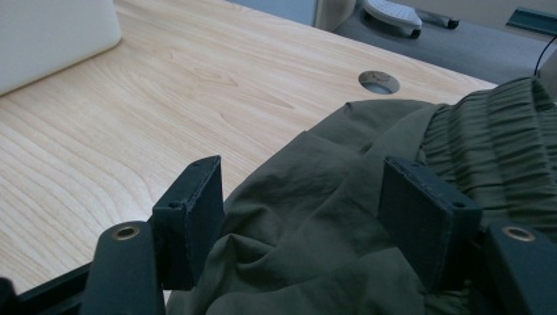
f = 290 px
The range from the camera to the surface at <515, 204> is 0.11 m.
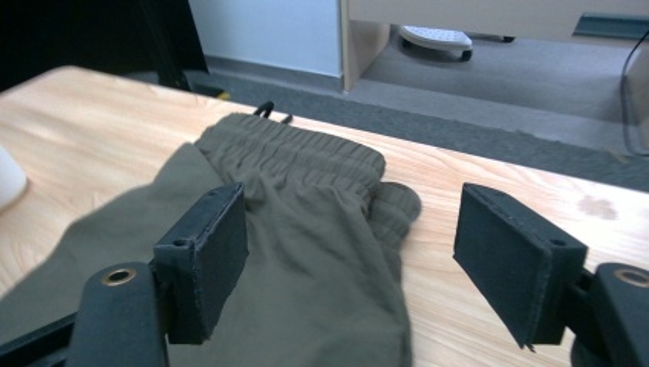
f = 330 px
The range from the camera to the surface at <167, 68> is 1.45 m.
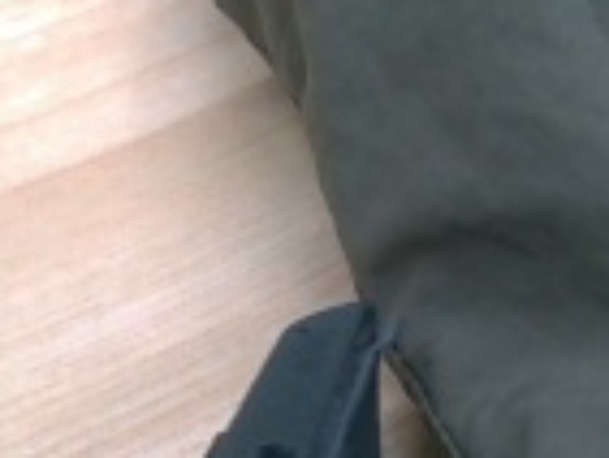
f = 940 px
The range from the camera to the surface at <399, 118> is 0.10 m.
